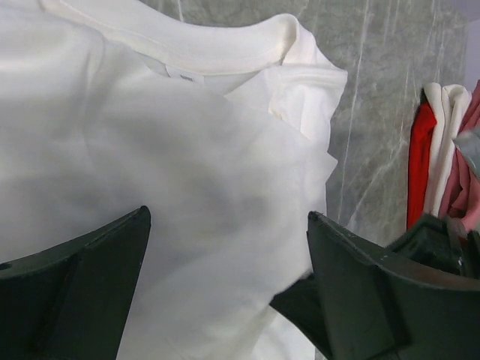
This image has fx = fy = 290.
lateral correction for the small sewn label at (175, 73):
Left: 30 mm.
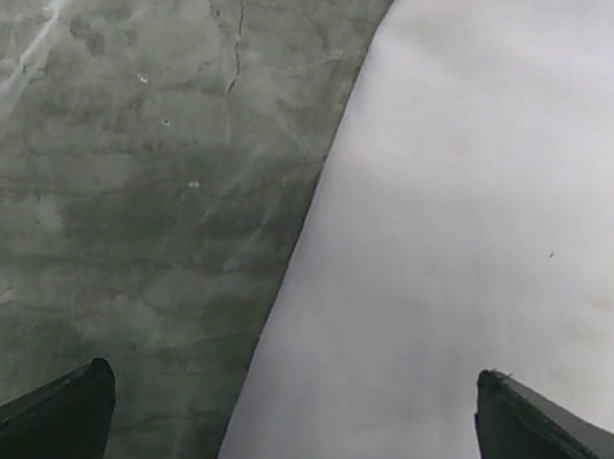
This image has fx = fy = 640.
lateral correction for the white cloth at (577, 196):
Right: 83 mm.
